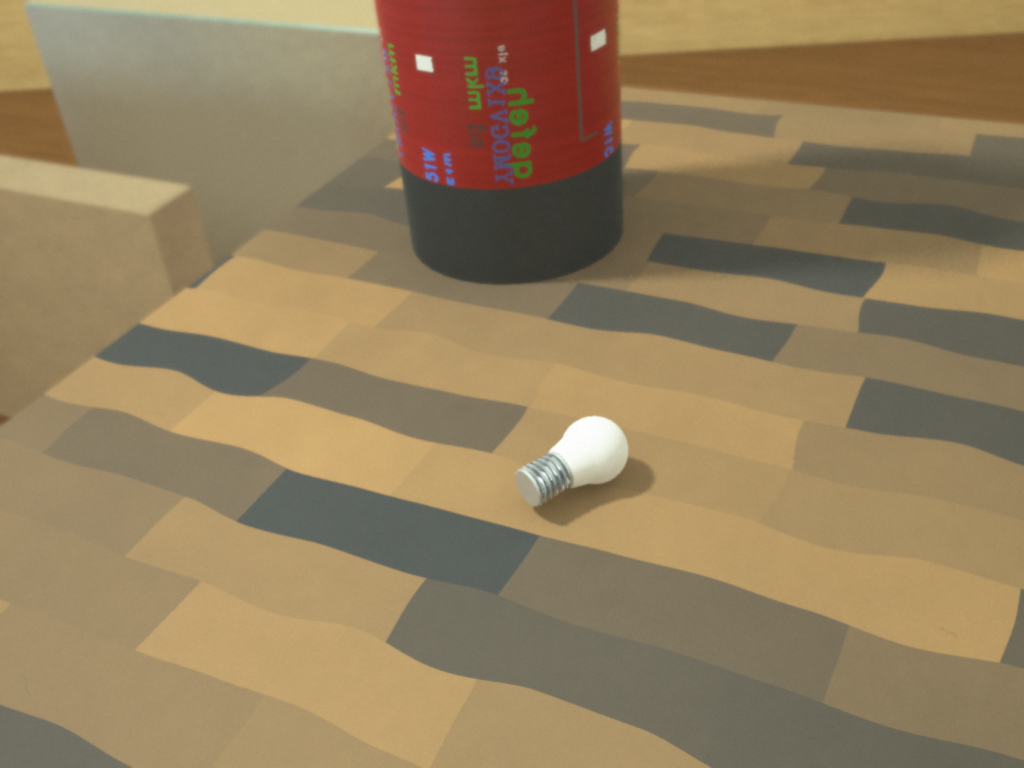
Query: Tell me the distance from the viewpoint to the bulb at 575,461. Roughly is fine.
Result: 300 mm
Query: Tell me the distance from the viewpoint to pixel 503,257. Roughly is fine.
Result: 403 mm
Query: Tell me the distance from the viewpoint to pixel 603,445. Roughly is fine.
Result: 301 mm
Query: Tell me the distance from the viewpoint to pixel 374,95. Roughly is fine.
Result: 1564 mm
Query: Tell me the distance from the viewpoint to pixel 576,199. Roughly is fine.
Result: 397 mm
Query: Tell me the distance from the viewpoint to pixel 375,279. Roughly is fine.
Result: 422 mm
